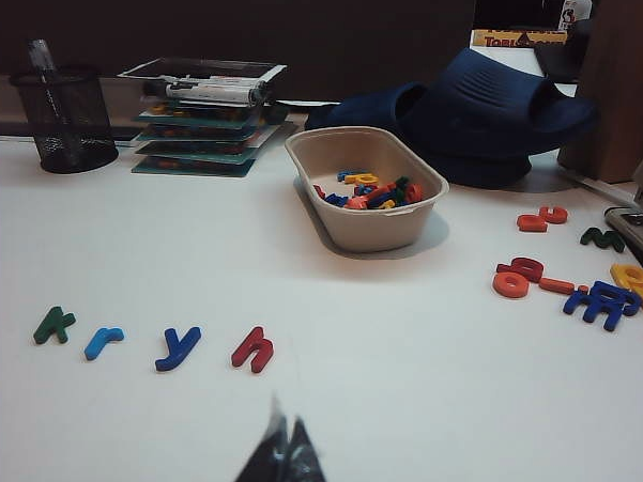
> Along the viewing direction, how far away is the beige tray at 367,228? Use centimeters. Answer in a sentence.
The beige tray at 367,228 is at a depth of 37.3 centimeters.
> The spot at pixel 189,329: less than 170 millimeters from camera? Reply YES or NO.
NO.
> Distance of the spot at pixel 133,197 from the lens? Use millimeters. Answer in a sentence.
From the viewpoint of this photo, the spot at pixel 133,197 is 497 millimeters away.
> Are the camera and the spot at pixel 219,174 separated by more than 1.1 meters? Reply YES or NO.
NO.
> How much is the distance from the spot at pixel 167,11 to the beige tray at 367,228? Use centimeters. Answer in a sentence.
distance from the spot at pixel 167,11 to the beige tray at 367,228 is roughly 47.7 centimeters
